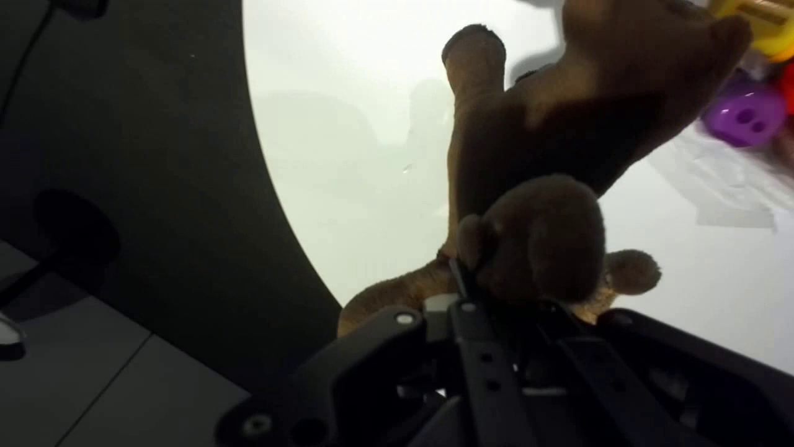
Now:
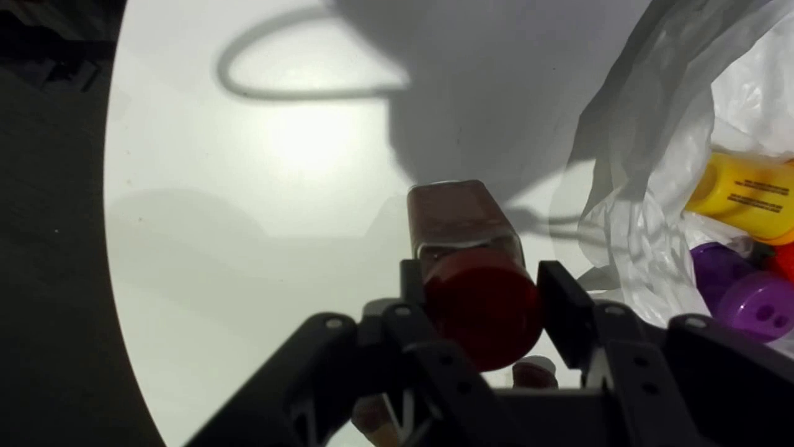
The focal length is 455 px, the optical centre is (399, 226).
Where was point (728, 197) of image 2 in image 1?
[737, 7]
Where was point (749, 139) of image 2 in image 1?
out of view
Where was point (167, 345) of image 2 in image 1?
[279, 101]
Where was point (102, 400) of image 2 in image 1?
[222, 209]
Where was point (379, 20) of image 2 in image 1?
out of view
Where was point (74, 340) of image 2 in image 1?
[203, 155]
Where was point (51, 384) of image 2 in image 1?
[185, 189]
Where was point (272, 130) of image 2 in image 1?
out of view
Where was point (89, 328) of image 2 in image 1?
[215, 147]
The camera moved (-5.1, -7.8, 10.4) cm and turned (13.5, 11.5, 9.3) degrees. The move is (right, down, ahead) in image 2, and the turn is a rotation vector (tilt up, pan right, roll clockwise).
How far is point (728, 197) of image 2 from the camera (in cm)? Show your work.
Match in image 1: (737, 7)
Lens distortion: small
Corrected for the turn = (737, 7) rotated by (-13.5, -11.5, -9.3) degrees = (568, 108)
Parallax in x = 568 - 728 = -160 px
Pixels from centre = 568 - 399 = 169 px
Depth = (focal length * move right - pixels from centre * move ahead) / parallax = (455 * (-5.1) - 169 * 10.4) / (-160) = (-2320.5 - 1757.6) / (-160) = -4078.1 / (-160) = 25.5 cm
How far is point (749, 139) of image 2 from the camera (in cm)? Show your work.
Match in image 1: out of view, so can't triangulate
Depth by eye: about 28.4 cm
